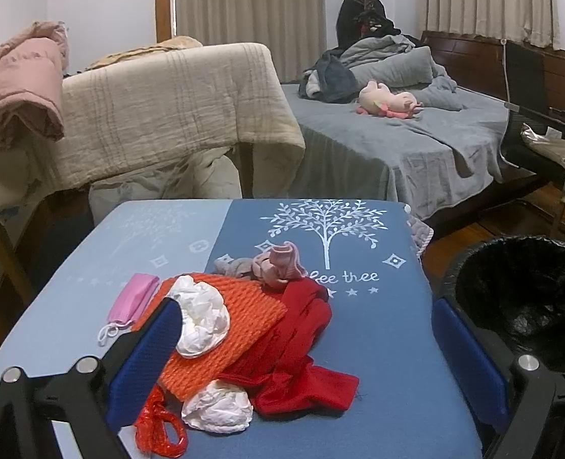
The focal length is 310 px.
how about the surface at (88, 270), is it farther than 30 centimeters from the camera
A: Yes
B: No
A: Yes

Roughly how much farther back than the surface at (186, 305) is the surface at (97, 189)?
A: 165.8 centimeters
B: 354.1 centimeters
A: 165.8 centimeters

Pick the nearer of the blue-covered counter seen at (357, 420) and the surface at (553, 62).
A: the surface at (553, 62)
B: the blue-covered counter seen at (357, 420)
B: the blue-covered counter seen at (357, 420)

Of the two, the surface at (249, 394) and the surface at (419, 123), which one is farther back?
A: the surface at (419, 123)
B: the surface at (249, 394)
A: the surface at (419, 123)

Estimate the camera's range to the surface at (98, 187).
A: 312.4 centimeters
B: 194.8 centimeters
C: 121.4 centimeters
B: 194.8 centimeters

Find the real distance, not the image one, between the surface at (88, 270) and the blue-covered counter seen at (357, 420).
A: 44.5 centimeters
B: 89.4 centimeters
A: 44.5 centimeters

